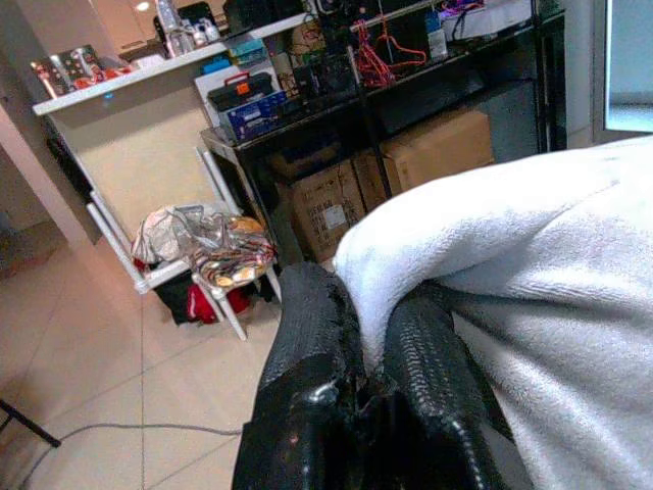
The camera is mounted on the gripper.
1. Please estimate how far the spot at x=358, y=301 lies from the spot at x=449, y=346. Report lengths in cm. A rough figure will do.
2
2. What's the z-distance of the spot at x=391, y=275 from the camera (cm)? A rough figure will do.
7
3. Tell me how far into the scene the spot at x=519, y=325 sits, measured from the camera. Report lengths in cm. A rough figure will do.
8
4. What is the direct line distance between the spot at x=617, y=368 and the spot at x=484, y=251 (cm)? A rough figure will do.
3
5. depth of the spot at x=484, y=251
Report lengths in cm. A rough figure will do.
8
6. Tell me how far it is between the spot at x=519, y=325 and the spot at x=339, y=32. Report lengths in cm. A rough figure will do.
122
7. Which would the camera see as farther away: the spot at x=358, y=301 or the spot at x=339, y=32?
spot at x=339, y=32
